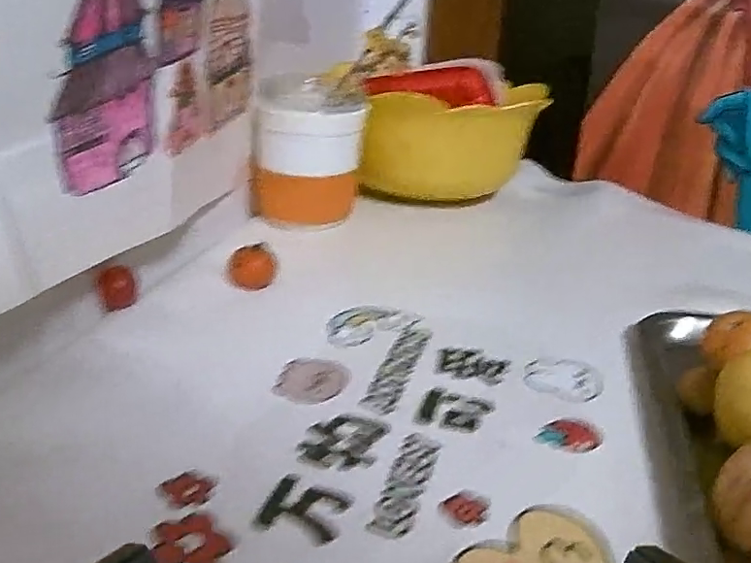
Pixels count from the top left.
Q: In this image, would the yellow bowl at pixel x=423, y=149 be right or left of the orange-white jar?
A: right
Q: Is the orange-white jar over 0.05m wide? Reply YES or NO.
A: YES
